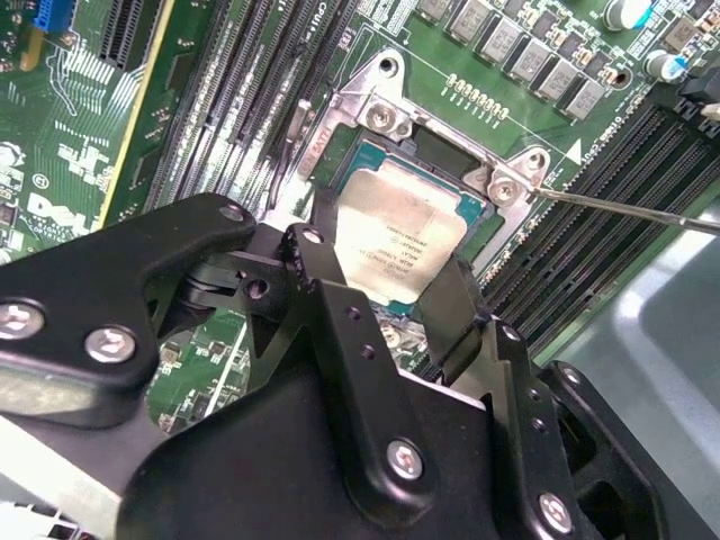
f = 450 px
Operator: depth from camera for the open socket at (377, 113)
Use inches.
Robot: 5.3 inches
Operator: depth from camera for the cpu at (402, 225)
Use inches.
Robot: 5.8 inches
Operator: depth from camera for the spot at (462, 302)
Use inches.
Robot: 5.2 inches
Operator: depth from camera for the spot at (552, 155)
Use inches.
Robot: 5.7 inches
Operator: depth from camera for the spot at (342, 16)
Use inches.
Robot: 4.9 inches
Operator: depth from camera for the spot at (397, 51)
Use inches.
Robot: 5.1 inches
